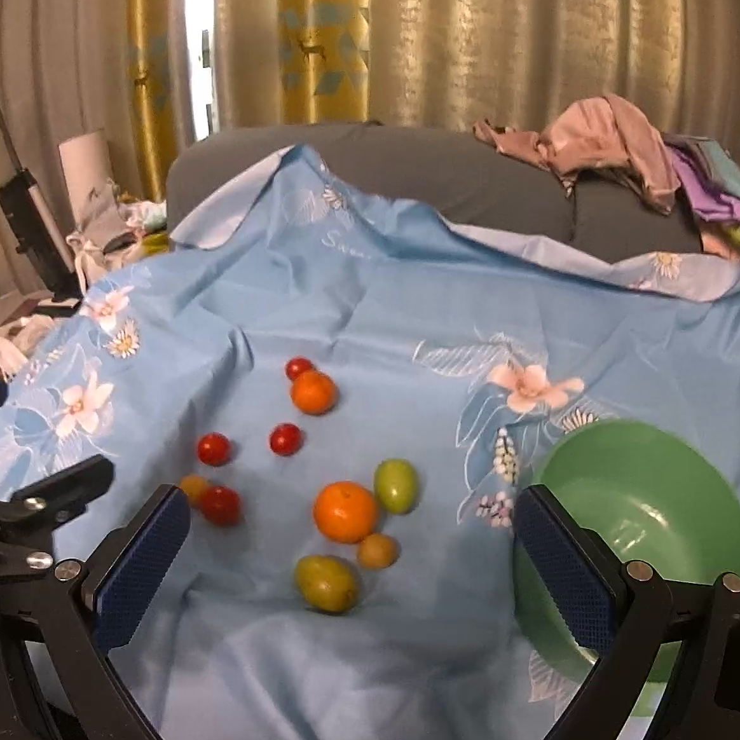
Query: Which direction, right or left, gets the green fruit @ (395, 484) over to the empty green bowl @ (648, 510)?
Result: right
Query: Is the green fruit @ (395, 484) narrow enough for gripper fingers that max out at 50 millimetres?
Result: yes
